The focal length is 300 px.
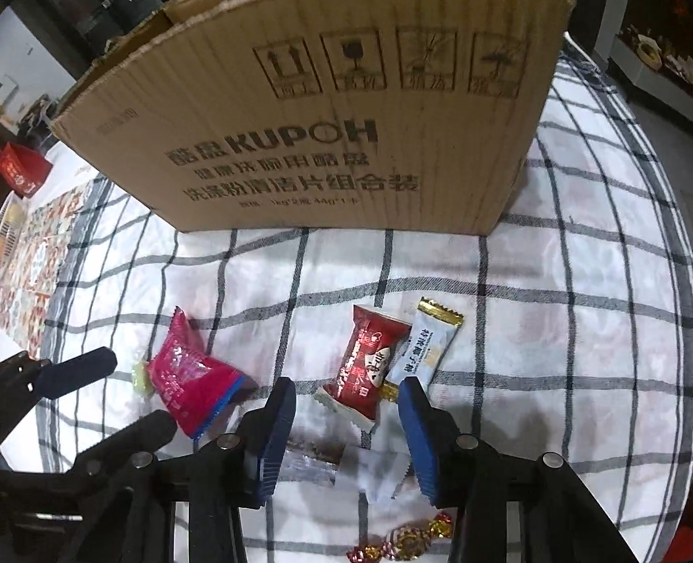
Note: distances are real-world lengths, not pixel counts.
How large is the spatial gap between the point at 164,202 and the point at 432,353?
0.631 feet

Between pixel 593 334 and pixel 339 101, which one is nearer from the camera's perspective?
pixel 339 101

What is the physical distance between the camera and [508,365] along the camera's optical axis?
148 millimetres

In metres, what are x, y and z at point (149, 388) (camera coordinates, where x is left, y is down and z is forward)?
(0.151, 0.078, 0.184)

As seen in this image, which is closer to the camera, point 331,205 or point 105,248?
point 331,205

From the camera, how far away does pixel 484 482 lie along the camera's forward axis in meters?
0.06

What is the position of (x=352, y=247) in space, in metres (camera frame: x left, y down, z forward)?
(-0.004, -0.022, 0.191)

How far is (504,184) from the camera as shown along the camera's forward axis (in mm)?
120

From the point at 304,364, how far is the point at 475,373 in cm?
9.9

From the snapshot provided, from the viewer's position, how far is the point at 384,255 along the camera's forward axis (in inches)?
7.27

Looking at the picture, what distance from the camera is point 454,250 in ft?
0.58

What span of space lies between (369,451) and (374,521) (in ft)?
0.15

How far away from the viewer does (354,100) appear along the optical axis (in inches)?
3.59

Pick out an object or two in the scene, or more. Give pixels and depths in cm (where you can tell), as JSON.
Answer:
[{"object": "clear wrapped bar", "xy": [313, 455]}, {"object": "red wrapper", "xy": [367, 363], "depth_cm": 14.7}, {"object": "white-and-gold candy", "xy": [428, 343], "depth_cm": 15.3}]

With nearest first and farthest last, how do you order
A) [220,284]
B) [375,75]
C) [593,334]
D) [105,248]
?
[375,75] < [593,334] < [220,284] < [105,248]

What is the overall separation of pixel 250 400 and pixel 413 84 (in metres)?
0.18

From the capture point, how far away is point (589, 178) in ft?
0.57

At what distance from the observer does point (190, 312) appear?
7.89 inches
